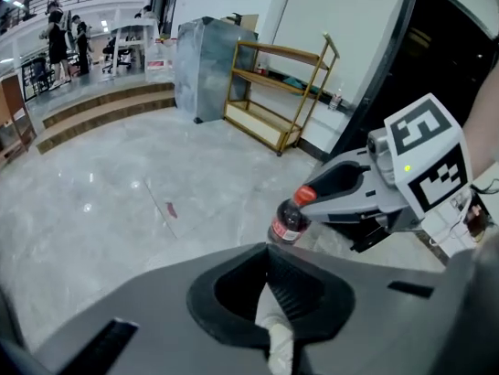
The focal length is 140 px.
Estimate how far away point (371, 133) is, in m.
0.129
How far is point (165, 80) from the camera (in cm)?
126.1
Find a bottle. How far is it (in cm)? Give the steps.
Location: (289, 225)
Opposite edges: (277, 208), (309, 221)
Apparent size = √((309 - 277)² + (221 - 208)²) = 35 px
True size ≈ 5.2 cm
Distance = focal length × true size / apparent size = 140 × 5.2 / 35 = 20.8 cm
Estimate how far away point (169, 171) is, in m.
0.642
